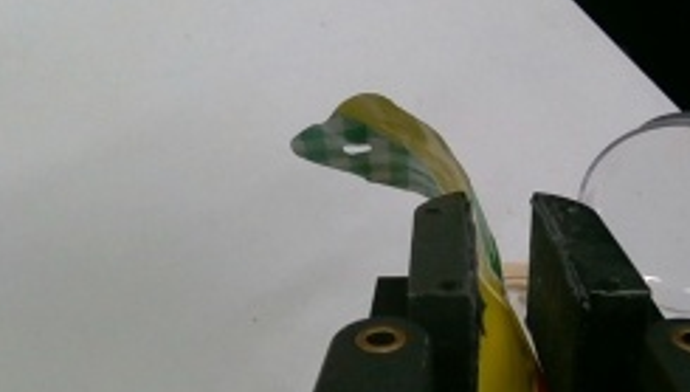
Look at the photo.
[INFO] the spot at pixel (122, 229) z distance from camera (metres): 0.300
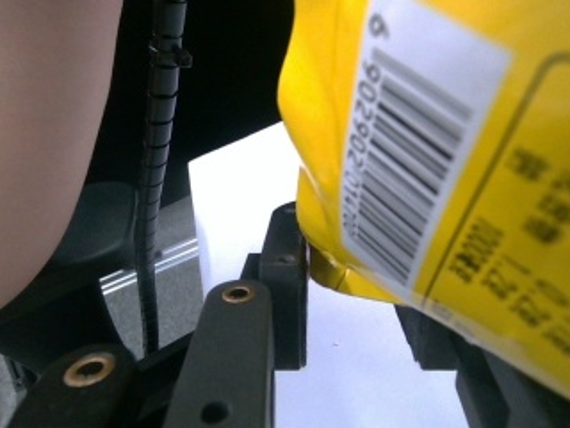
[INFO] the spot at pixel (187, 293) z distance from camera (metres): 1.188
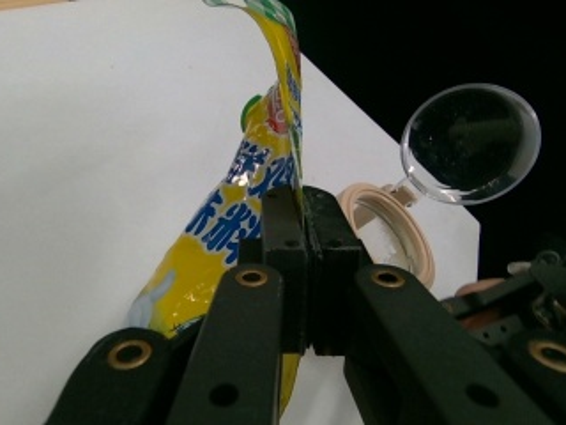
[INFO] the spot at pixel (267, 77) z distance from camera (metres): 0.449
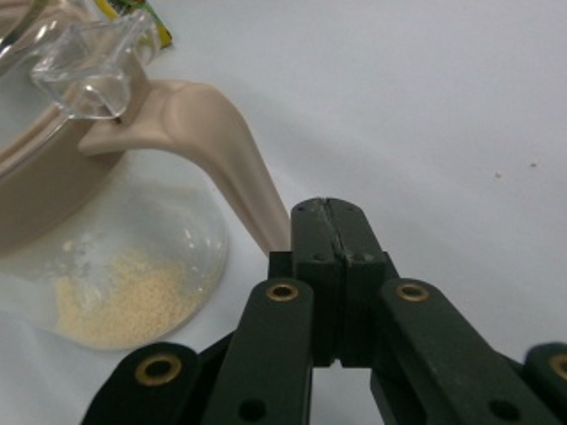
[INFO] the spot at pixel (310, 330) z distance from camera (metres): 0.063
